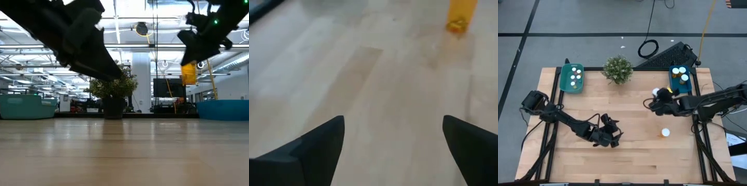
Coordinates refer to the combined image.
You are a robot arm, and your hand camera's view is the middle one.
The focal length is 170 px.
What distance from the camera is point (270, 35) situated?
0.37 meters

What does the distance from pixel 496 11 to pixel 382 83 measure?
0.871 ft

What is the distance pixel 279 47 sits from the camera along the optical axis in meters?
0.34

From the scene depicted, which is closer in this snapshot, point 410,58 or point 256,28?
point 410,58

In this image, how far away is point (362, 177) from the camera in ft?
0.57

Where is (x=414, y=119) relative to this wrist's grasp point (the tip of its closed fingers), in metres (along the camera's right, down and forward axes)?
(0.035, 0.012, 0.093)

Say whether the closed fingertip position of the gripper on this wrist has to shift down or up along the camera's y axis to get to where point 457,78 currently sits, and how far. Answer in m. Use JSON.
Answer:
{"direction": "up", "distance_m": 0.040}

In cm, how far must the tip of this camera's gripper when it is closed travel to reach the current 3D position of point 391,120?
9.9

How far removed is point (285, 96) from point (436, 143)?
8.74 inches

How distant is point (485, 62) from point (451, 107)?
0.316 ft

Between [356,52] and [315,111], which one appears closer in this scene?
[315,111]

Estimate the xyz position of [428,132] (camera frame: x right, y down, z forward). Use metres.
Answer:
(0.064, 0.045, 0.190)

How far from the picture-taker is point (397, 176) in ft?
0.55

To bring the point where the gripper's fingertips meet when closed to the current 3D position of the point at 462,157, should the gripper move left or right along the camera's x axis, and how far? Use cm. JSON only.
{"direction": "right", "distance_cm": 3.2}

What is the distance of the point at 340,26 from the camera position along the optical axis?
1.157ft

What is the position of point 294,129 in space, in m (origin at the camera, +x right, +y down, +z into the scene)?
(-0.103, 0.048, 0.221)

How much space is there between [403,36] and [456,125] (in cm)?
24.3

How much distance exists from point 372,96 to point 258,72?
217 millimetres

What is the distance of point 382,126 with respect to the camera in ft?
0.67

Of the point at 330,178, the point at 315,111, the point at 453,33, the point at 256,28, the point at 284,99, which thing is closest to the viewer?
the point at 330,178

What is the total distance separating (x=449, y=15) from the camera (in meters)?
0.28

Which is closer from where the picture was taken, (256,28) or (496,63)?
(496,63)

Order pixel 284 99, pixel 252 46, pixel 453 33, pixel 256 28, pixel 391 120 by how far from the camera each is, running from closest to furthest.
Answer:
pixel 391 120
pixel 284 99
pixel 453 33
pixel 252 46
pixel 256 28

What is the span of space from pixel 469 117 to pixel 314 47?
28.3 centimetres

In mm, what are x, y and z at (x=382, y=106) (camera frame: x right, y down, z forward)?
(12, 17, 221)

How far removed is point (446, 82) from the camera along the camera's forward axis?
22.7 centimetres

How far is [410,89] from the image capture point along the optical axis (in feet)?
0.75
